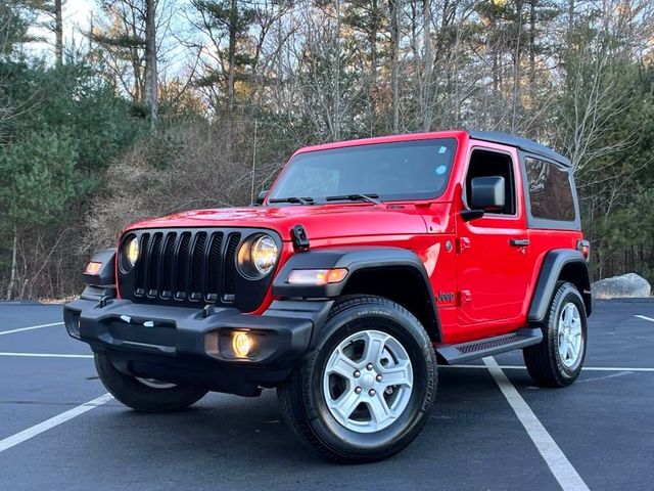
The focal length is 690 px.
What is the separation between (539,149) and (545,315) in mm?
1495

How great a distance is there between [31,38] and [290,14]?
1152 cm

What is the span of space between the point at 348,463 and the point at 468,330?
1.47 m

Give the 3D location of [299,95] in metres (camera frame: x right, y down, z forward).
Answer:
(-0.71, -3.93, 18.14)

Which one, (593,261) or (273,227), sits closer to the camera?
(273,227)

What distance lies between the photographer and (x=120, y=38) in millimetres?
28719

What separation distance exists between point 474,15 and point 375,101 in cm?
573

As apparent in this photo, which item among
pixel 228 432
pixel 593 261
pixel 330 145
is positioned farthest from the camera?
pixel 593 261

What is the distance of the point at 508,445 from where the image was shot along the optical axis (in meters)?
4.30

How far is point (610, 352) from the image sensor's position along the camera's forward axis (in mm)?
8078

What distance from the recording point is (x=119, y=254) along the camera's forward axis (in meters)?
4.61

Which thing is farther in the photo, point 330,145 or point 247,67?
point 247,67

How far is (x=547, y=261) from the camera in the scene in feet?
19.0

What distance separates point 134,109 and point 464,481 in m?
25.2

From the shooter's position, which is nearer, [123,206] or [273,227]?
[273,227]

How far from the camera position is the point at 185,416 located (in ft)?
17.0

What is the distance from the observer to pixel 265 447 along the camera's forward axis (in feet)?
14.2

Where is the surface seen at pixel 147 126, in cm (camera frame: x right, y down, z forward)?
(-628, -417, 2422)

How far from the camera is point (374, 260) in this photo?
3.92 metres

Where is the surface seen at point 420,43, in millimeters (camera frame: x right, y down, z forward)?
(2480, -5354, 18344)

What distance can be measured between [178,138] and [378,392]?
18689mm

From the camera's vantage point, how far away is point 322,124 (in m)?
18.0

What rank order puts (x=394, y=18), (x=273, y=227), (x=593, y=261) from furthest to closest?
(x=593, y=261) > (x=394, y=18) > (x=273, y=227)
